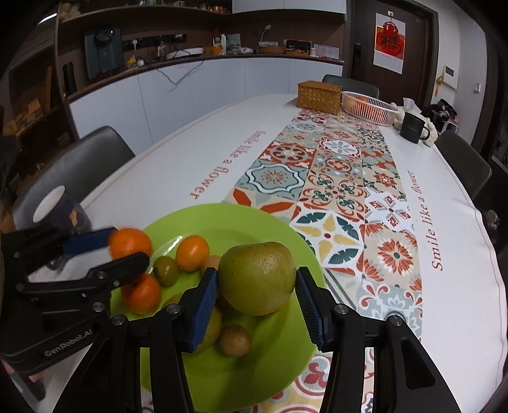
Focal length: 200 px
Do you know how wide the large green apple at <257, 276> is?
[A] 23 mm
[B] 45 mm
B
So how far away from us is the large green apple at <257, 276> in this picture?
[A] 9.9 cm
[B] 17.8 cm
A
